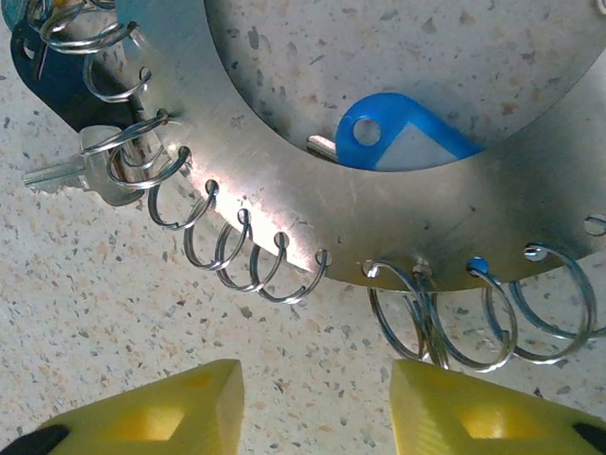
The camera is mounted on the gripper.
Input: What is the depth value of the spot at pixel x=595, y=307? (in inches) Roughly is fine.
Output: Somewhere near 3 inches.
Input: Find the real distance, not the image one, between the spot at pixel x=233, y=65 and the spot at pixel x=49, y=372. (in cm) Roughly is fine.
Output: 14 centimetres or so.
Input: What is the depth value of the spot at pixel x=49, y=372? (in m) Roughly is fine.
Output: About 0.17 metres from the camera.
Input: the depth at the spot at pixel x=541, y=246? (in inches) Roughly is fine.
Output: Around 3 inches.
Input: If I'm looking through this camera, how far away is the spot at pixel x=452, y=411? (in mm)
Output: It's roughly 68 millimetres from the lens.
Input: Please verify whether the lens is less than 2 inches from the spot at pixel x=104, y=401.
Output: no
